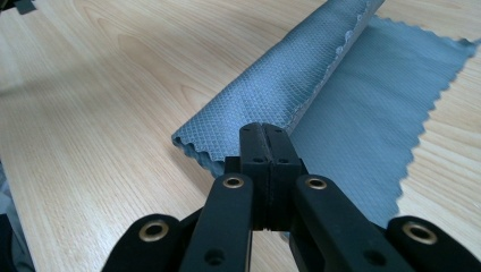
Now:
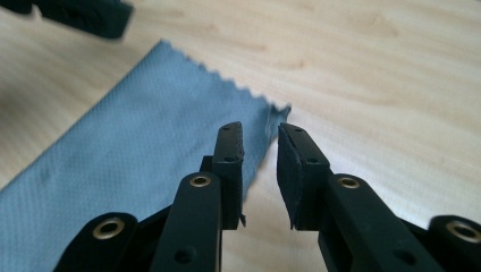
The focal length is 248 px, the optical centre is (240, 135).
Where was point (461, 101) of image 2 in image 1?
out of view
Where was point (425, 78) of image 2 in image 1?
out of view
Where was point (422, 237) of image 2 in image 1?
on the gripper
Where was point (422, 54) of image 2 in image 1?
out of view
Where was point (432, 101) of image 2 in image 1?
out of view
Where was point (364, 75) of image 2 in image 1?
out of view
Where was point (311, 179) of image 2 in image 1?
on the gripper
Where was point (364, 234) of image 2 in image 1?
on the gripper
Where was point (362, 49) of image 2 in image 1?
out of view
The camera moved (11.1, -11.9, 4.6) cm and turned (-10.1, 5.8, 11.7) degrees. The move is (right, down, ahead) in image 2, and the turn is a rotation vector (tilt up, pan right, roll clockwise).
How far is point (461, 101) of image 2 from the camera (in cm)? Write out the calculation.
Match in image 1: out of view, so can't triangulate
Depth ~ 15.4 cm
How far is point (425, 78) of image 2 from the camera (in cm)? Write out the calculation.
Match in image 1: out of view, so can't triangulate
Depth ~ 16.4 cm
